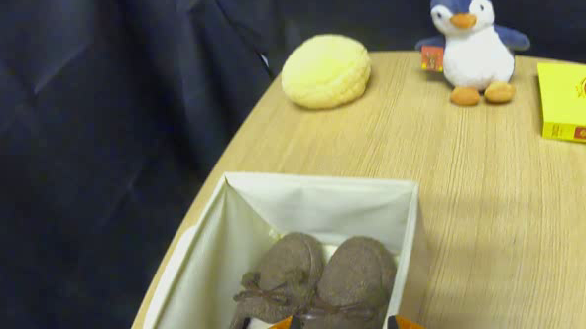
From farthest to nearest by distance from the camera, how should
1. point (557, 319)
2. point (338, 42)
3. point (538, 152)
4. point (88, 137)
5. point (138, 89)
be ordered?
point (138, 89), point (88, 137), point (338, 42), point (538, 152), point (557, 319)

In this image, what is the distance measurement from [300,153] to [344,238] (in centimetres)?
25.1

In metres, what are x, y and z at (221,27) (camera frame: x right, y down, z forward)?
(-0.236, -0.493, 0.924)

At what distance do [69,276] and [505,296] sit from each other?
35.30 inches

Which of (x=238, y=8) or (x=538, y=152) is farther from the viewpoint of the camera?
(x=238, y=8)

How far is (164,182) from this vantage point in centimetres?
94.1

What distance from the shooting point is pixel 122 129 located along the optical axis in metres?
0.802

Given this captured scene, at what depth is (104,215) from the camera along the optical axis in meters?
0.756

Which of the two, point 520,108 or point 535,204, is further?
point 520,108

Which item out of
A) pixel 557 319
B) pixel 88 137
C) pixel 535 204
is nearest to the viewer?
pixel 557 319

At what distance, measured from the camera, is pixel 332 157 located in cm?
51.5

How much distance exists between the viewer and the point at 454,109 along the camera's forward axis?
0.484m

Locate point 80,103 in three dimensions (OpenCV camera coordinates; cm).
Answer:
(-53.9, -18.5, 68.0)

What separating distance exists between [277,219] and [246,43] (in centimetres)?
84.1

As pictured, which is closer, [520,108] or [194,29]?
[520,108]

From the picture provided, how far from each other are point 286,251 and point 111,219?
0.653 meters

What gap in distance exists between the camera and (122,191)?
811 millimetres

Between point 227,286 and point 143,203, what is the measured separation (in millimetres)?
655

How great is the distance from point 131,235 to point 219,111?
21.14 inches

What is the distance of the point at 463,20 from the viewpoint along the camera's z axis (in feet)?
1.269

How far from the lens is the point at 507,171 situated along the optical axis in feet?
1.218

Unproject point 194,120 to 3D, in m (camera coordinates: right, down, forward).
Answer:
(-0.325, -0.169, 1.033)

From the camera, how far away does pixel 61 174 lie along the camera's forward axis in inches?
25.55
